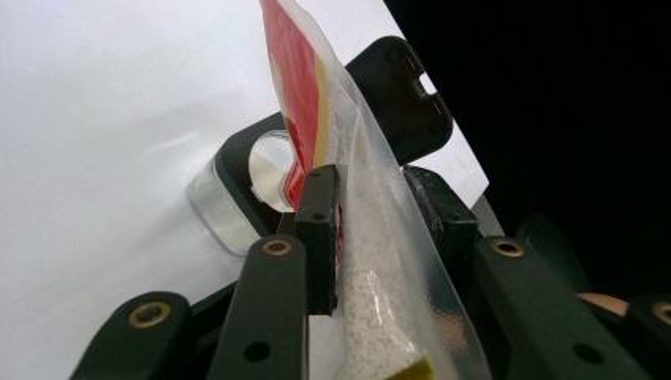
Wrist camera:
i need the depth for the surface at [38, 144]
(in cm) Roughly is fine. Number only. 21
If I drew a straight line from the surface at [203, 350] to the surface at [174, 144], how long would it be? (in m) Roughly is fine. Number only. 0.23
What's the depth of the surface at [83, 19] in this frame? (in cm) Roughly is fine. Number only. 25
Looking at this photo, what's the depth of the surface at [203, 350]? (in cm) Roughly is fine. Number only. 6
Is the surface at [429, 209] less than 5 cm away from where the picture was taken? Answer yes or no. no
